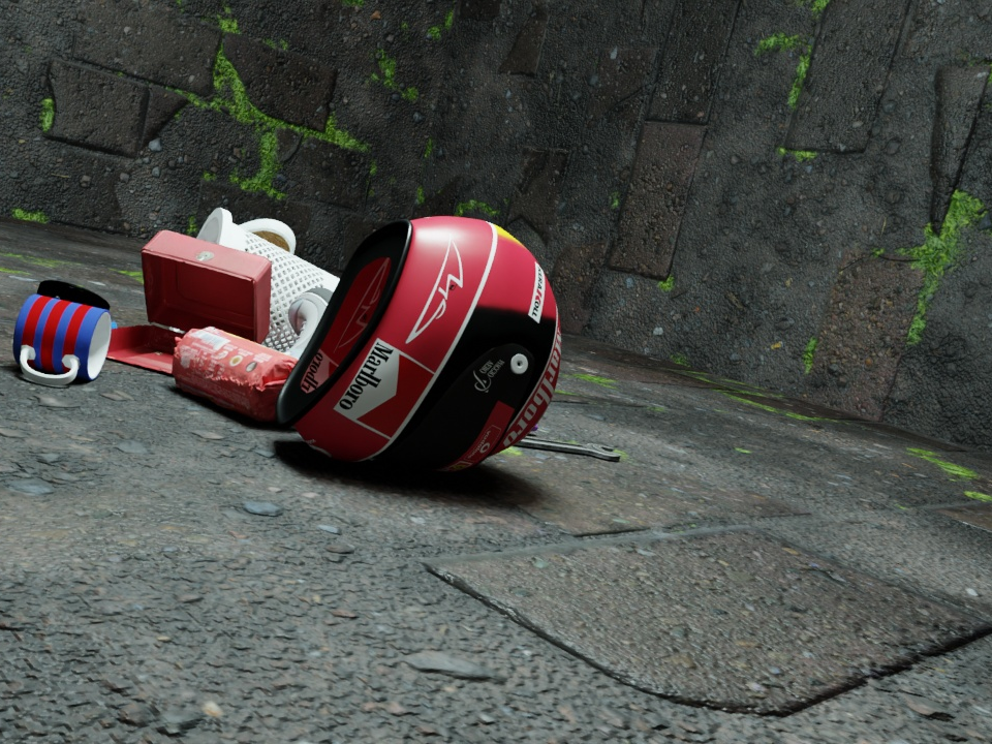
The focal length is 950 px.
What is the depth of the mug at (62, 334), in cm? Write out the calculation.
Edge pixels: (12, 340), (110, 340)
Actual size ≈ 9.9 cm
Size in pixels = 110 − 12 = 98 px
Depth = focal length × actual size ÷ size in pixels = 950 × 9.9 ÷ 98 = 96.0 cm
